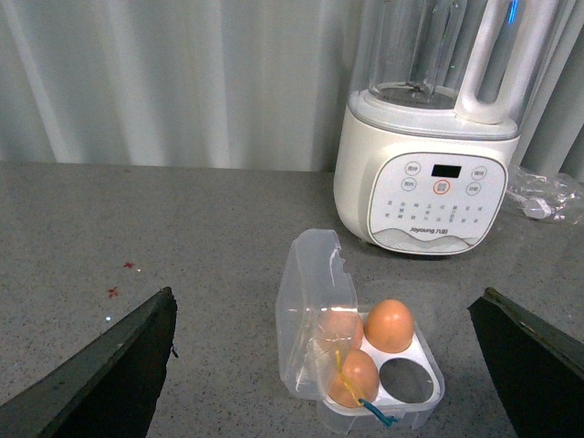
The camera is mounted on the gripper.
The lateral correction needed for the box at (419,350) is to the right.
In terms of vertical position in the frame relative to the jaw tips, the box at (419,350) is further down.
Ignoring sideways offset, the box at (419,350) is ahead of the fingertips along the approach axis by 13.9 cm.
